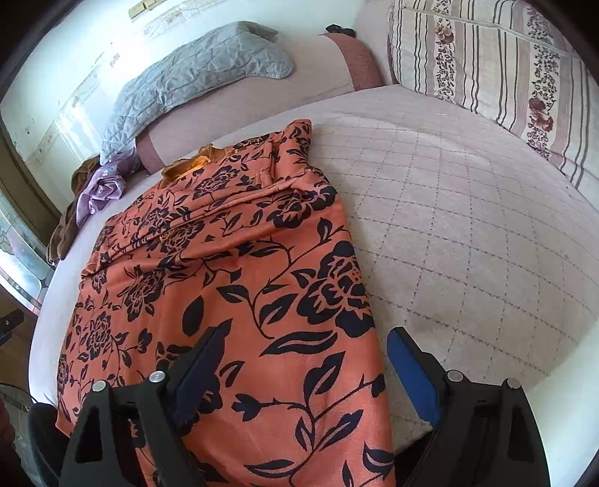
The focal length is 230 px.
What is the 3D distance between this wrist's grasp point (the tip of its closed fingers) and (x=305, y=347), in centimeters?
1.5

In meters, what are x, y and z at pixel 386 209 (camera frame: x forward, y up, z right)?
(0.195, 0.048, 0.075)

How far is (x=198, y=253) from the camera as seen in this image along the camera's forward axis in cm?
20.2

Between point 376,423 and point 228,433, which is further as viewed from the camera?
point 228,433

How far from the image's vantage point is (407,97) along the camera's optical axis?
0.40 m

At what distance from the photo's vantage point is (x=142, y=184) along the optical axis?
539mm

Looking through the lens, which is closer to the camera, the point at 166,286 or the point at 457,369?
the point at 457,369

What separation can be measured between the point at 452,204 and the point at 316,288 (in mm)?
148

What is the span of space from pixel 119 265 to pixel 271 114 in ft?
1.78

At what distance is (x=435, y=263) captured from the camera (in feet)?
0.48

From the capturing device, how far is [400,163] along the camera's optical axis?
23.5cm

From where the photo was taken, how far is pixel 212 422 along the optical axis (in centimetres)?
12.1

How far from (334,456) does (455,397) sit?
90 mm

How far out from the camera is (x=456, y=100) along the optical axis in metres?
0.33

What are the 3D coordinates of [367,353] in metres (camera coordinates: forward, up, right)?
(0.118, -0.050, 0.035)

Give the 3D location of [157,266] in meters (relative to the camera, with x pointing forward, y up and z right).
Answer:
(0.211, -0.003, -0.156)

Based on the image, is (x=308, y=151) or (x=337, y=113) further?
(x=337, y=113)

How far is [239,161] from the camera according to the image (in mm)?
320

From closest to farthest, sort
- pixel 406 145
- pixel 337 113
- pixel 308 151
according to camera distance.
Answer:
pixel 406 145, pixel 308 151, pixel 337 113

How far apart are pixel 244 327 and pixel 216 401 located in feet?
0.19

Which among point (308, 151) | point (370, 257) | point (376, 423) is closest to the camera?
point (376, 423)

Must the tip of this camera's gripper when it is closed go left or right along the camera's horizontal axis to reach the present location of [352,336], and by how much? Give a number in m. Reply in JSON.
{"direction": "right", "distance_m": 0.027}

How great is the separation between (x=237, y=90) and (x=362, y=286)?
63.1 cm

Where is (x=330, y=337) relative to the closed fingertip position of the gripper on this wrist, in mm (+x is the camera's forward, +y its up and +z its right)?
(5, -8, 15)

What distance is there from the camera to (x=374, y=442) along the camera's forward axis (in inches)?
3.55

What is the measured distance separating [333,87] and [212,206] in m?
0.53

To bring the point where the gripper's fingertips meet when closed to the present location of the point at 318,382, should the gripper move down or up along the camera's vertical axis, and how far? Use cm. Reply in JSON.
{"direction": "down", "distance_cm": 3.3}
